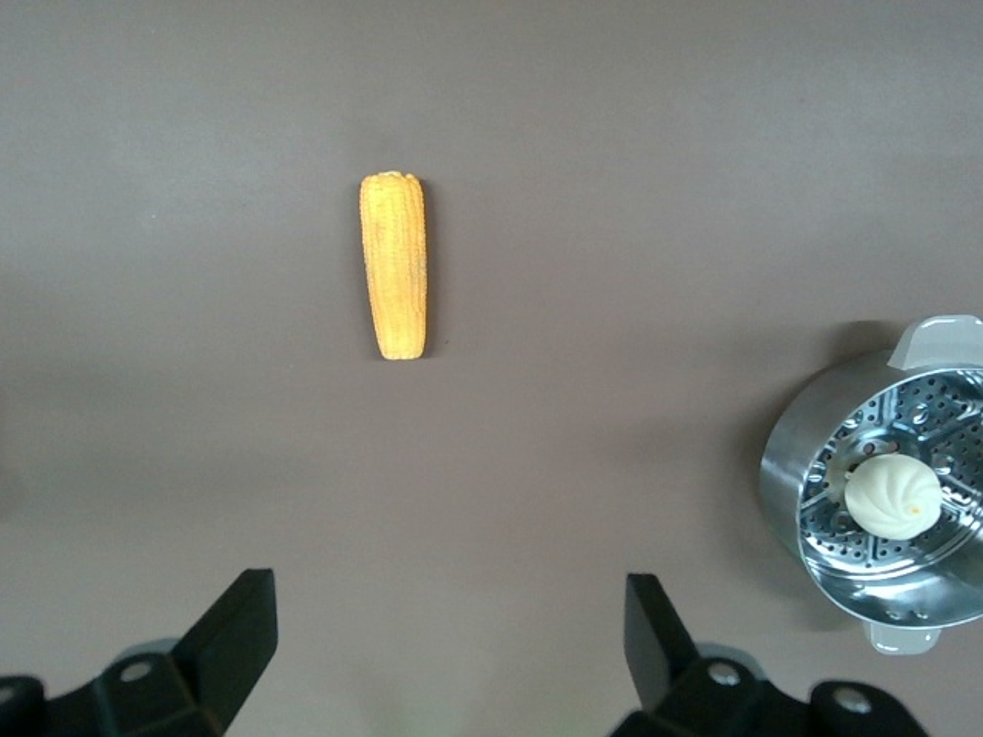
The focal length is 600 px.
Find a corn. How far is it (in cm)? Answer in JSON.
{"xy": [390, 198], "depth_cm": 47.1}
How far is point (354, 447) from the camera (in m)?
0.562
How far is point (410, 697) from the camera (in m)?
0.628
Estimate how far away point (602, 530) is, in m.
0.582
